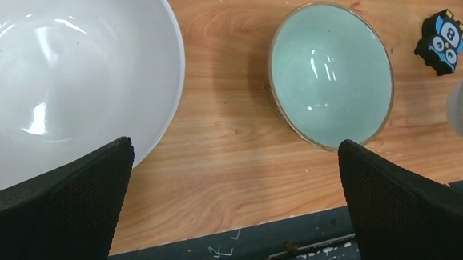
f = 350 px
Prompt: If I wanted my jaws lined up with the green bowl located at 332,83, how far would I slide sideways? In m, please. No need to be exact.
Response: Measured sideways from the fingers, the position of the green bowl located at 332,83 is 0.08 m right.

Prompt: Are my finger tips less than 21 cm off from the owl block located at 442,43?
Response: No.

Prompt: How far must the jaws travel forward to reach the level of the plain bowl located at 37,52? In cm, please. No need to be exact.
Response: Along where the gripper points, the separation between its tips and the plain bowl located at 37,52 is 10 cm.

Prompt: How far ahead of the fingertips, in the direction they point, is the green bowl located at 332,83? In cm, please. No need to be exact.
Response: To be level with the green bowl located at 332,83, the gripper must still advance 12 cm.

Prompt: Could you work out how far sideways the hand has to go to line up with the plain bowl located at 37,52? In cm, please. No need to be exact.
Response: The TCP must translate sideways to align with the plain bowl located at 37,52, by 14 cm left.

